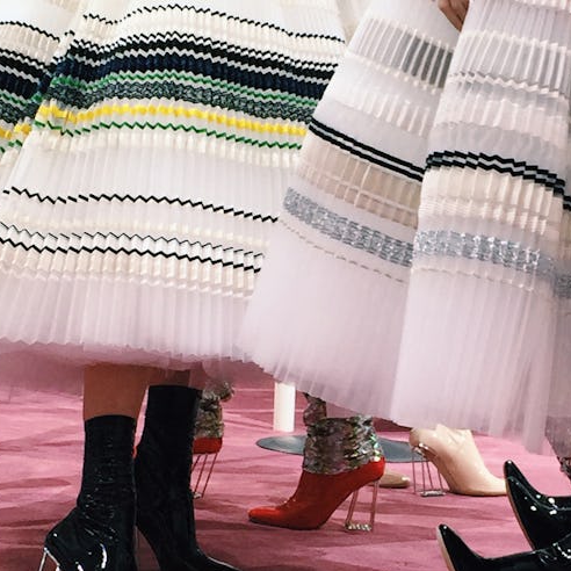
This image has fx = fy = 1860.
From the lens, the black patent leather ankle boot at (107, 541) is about 2.2 meters away.
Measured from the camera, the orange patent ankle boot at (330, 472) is 3.1 meters away.
